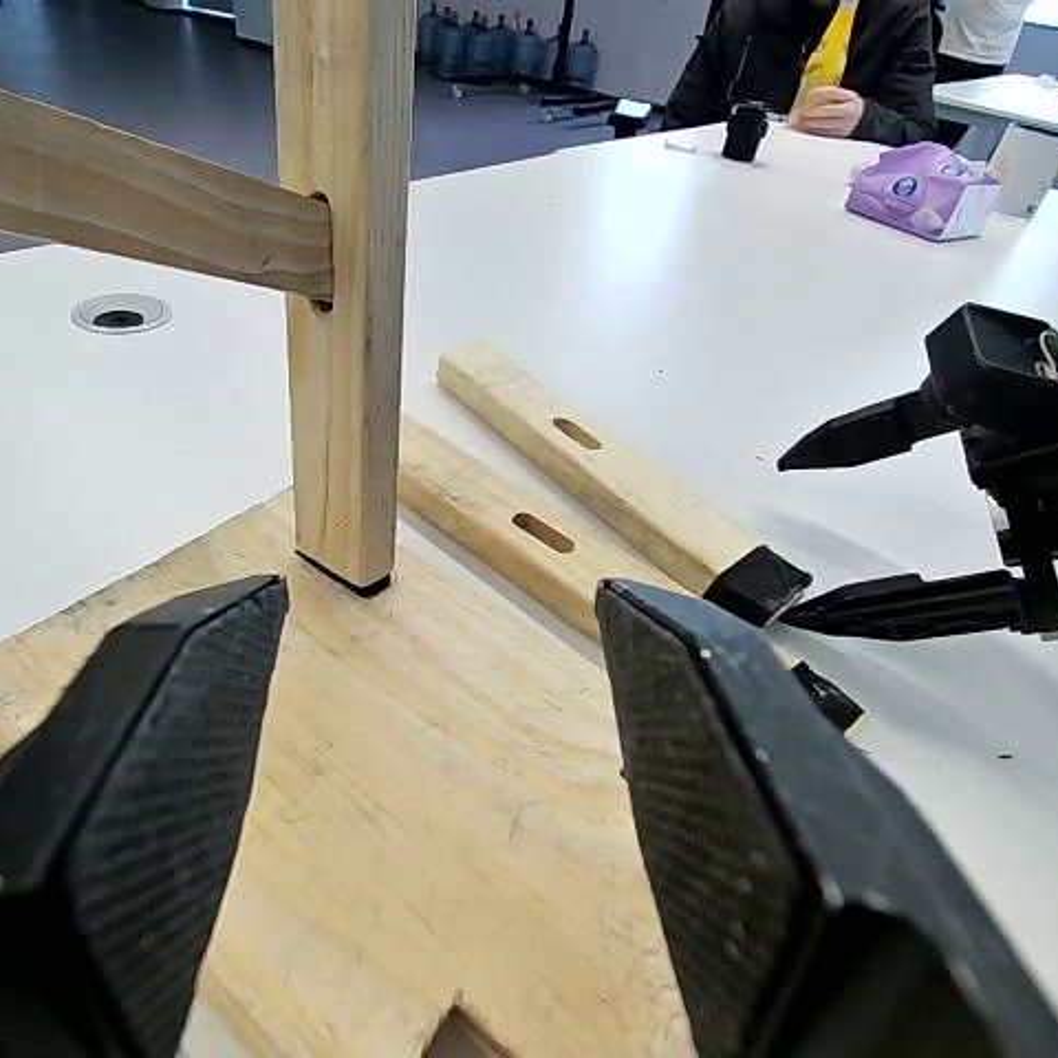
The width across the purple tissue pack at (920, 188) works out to 9.6 centimetres.
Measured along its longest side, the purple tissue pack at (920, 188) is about 14.1 centimetres.
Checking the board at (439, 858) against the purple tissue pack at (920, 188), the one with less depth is the board.
